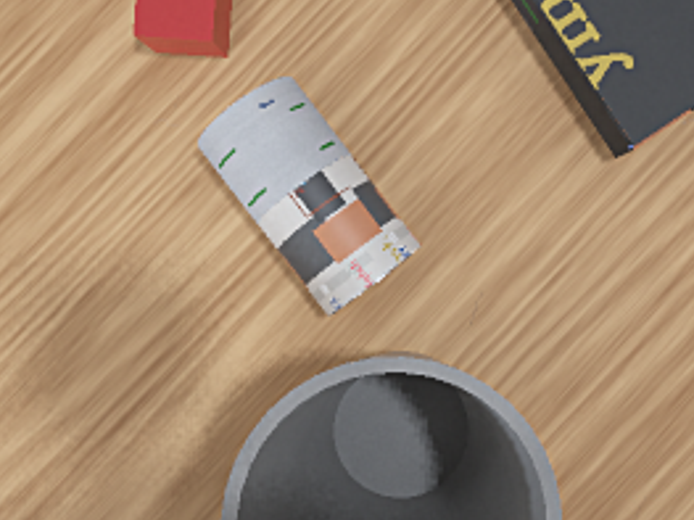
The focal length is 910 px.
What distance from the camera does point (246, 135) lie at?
24.8 centimetres

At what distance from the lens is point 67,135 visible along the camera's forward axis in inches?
11.22

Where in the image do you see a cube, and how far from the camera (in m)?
(183,6), 0.260 m

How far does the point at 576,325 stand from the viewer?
273 millimetres

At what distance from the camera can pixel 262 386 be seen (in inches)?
11.07

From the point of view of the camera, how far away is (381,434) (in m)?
0.274

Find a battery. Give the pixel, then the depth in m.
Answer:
[307, 194], 0.246 m
